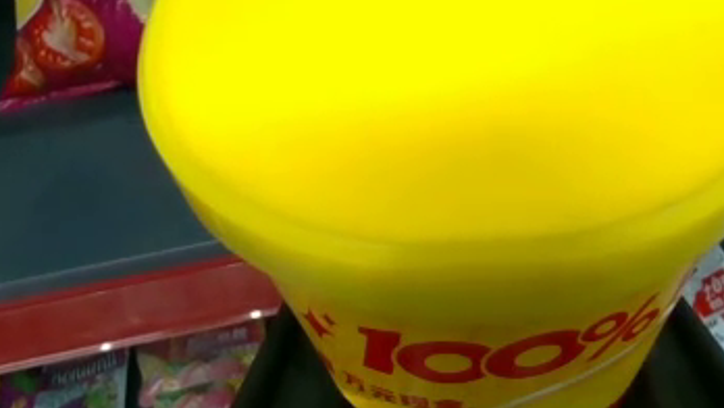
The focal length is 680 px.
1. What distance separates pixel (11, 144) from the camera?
Roughly 47.8 centimetres.
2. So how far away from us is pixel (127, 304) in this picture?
Roughly 38.1 centimetres.
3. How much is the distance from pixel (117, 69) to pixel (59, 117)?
Roughly 5.3 centimetres.
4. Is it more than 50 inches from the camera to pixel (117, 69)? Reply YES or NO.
NO.
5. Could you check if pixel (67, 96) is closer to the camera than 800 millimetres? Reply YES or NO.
YES.
